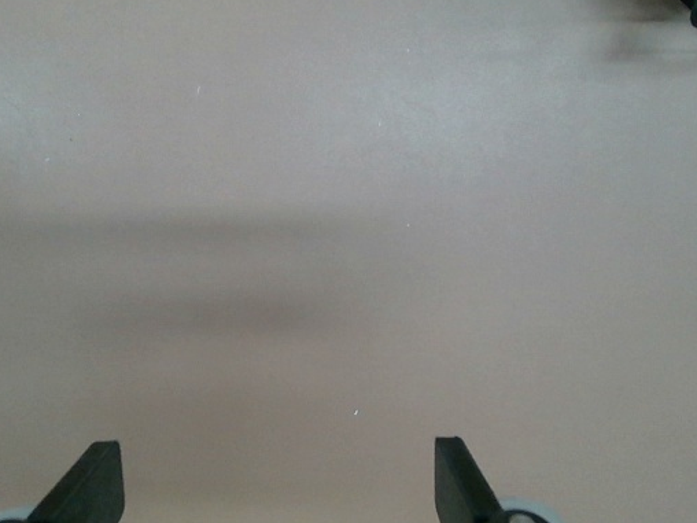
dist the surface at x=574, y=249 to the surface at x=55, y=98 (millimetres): 579
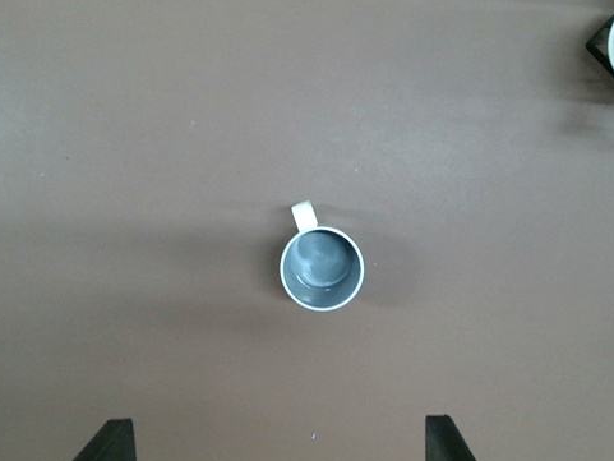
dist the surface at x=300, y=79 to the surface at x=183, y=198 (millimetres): 190
